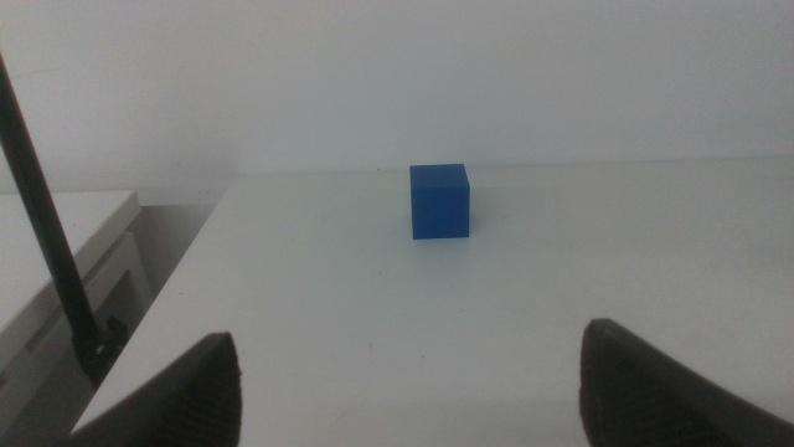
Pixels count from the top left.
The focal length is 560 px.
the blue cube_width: 5 cm
